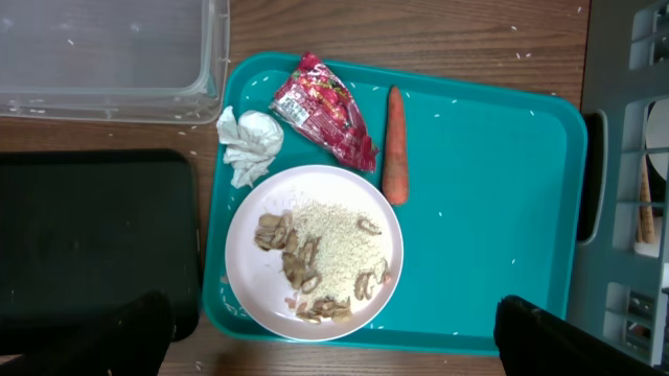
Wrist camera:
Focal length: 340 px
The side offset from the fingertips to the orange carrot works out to 6 cm to the right.
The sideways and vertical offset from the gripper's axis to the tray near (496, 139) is 19 cm to the right and 5 cm down.
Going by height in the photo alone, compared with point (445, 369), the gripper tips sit higher.
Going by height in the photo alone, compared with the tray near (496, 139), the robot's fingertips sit lower.
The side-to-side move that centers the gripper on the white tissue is 8 cm to the left.
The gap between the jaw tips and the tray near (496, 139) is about 36 cm.
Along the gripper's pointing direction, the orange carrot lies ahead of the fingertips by 26 cm.
